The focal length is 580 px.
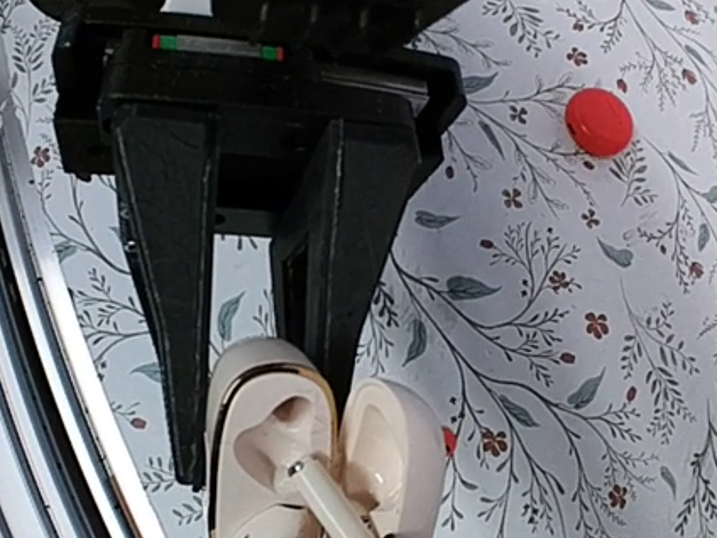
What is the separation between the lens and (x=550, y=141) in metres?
0.361

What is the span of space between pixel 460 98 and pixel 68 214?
26.5cm

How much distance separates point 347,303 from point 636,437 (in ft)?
0.897

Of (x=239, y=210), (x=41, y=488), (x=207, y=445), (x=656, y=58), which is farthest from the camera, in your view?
(x=656, y=58)

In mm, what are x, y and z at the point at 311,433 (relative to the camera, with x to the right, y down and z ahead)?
(-8, 30, 101)

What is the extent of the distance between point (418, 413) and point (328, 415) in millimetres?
16

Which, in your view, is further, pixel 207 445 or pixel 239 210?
pixel 239 210

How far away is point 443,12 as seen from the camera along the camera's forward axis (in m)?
0.081

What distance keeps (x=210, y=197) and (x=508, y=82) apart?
31.3 cm

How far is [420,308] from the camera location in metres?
0.322

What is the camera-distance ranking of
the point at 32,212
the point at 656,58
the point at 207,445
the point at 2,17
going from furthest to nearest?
the point at 656,58
the point at 2,17
the point at 32,212
the point at 207,445

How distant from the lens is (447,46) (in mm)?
375

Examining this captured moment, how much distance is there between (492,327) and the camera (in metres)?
0.323

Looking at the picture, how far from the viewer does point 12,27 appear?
1.154 feet

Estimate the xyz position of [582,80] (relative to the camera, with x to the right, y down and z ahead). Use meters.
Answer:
(0.162, -0.135, 0.379)

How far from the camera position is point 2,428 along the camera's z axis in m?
0.278

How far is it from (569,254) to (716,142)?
176 mm

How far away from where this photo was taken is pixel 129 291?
30.7 cm

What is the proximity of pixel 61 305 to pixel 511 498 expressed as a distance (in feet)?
0.913

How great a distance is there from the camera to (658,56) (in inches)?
15.63

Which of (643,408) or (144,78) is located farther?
(643,408)

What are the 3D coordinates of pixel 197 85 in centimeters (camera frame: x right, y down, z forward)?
(-3.3, -3.8, 11.2)
